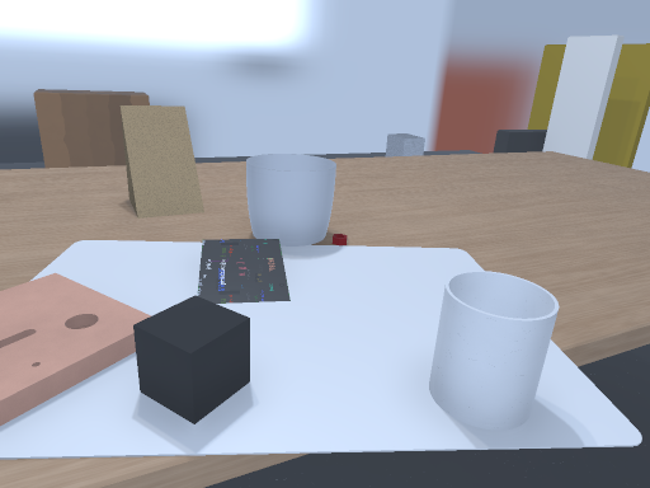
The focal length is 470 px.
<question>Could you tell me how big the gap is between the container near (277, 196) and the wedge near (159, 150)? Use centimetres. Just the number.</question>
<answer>11</answer>
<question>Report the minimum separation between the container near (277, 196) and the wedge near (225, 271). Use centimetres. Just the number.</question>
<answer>2</answer>
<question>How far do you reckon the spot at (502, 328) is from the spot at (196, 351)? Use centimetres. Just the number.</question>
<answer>19</answer>
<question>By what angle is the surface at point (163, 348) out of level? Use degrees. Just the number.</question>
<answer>89</answer>
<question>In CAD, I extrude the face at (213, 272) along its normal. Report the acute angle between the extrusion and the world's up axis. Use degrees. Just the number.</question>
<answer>9</answer>
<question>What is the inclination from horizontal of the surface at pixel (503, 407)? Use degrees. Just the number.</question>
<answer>90</answer>
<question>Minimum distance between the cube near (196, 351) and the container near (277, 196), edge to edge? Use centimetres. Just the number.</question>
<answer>25</answer>
